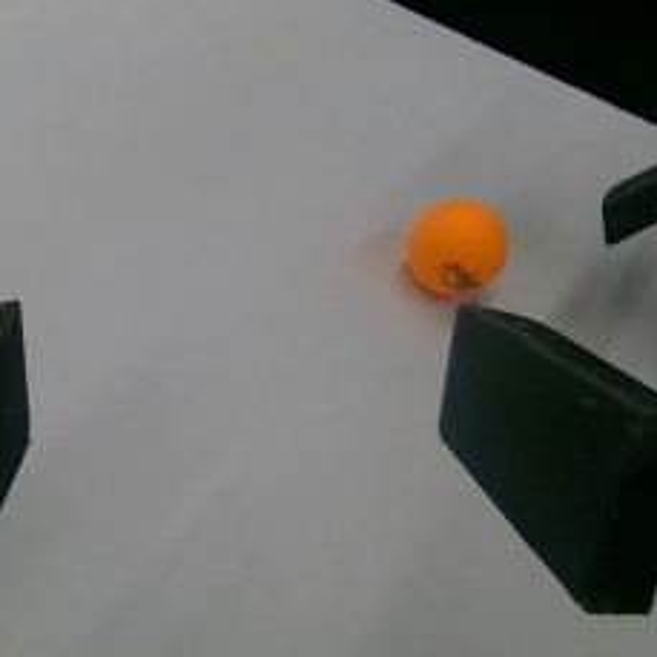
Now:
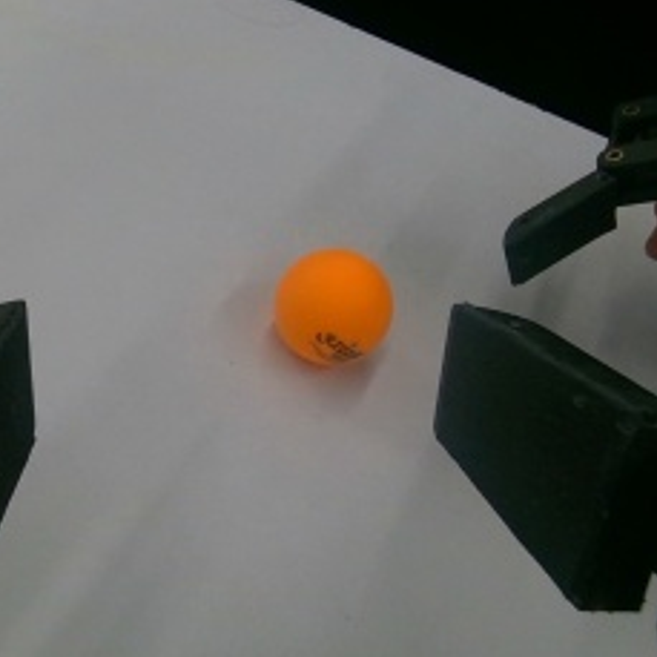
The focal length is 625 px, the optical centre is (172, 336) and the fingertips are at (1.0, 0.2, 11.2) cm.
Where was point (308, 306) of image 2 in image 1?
[440, 242]
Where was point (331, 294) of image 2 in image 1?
[460, 233]
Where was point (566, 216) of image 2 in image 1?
out of view
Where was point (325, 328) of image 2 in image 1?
[452, 259]
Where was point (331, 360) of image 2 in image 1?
[454, 288]
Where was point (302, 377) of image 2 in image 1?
[425, 306]
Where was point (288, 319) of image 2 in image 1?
[418, 256]
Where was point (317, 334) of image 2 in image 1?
[445, 263]
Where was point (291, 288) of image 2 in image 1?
[423, 232]
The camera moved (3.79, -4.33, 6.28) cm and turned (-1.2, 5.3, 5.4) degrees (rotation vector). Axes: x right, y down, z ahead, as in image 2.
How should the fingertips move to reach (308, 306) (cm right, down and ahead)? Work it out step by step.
Same point in image 1: (440, 242)
Lens distortion: small
With the camera's turn undone = (440, 242) rotated by (1.2, -5.3, -5.4) degrees = (365, 211)
Parallax in y = 211 - 306 = -95 px
Pixels from centre = 211 - 336 = -125 px
Depth = (focal length * move down - pixels from centre * move ahead) / parallax = (625 * (-4.33) - (-125) * 6.28) / (-95) = (-2706.25 - (-785)) / (-95) = -1921.25 / (-95) = 20.2 cm
Right of the camera = (x - centre x) * depth / focal length = (308 - 172) * 20.2 / 625 = 4.4 cm
Down from the camera = (y - centre y) * depth / focal length = (306 - 336) * 20.2 / 625 = -1.0 cm
Offset = (right, down, depth) - fingertips = (4.4, -1.0, 20.2) - (1.0, 0.2, 11.2) = (3.4, -1.2, 9.0) cm
Is that point where the fingertips would close? no
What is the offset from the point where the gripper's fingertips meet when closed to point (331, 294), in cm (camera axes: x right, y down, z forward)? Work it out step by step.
Same point in image 1: (460, 233)
Lens distortion: small
With the camera's turn undone = (460, 233) rotated by (1.2, -5.3, -5.4) degrees = (383, 200)
Parallax in y = 200 - 294 = -94 px
Pixels from centre = 200 - 336 = -136 px
Depth = (focal length * move down - pixels from centre * move ahead) / parallax = (625 * (-4.33) - (-136) * 6.28) / (-94) = (-2706.25 - (-854.08)) / (-94) = -1852.17 / (-94) = 19.7 cm
Right of the camera = (x - centre x) * depth / focal length = (331 - 172) * 19.7 / 625 = 5.0 cm
Down from the camera = (y - centre y) * depth / focal length = (294 - 336) * 19.7 / 625 = -1.3 cm
Offset = (right, down, depth) - fingertips = (5.0, -1.3, 19.7) - (1.0, 0.2, 11.2) = (4.0, -1.5, 8.5) cm
Is that point where the fingertips would close? no
